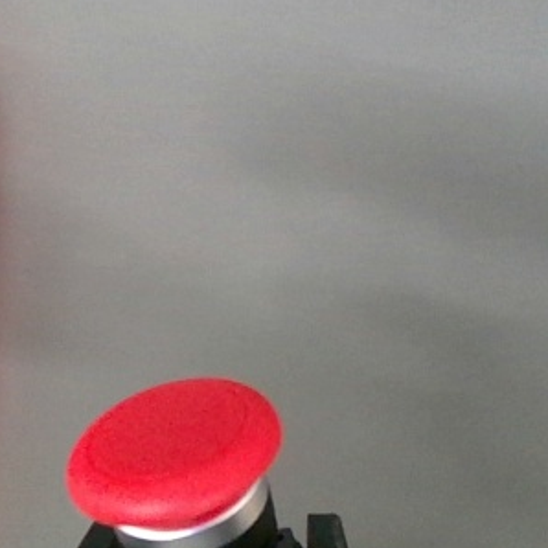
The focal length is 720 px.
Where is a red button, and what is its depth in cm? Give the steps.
Position in the image: (177, 453)
Edges: (72, 454), (274, 454)
Apparent span = 274 − 72 = 202 px
True span ≈ 3.8 cm
Depth = focal length × true span / apparent span = 720 × 3.8 / 202 = 13.5 cm
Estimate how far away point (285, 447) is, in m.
0.342
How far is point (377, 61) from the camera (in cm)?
25.8
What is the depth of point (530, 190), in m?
0.273
